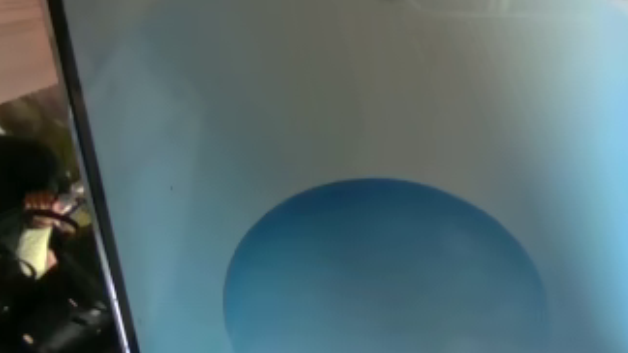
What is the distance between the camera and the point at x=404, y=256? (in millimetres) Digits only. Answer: 74
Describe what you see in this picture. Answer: A smooth, pale blue-grey surface fills most of the view, with a darker blue rounded shape at the bottom. A dark, shiny edge runs down the left side. Beyond it is a dim, cluttered area with dark shapes and something pale.
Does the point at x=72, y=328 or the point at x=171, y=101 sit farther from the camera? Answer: point at x=72, y=328
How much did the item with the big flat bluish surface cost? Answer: The photo doesn't show its price.
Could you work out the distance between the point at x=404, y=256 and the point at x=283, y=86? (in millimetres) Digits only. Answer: 24
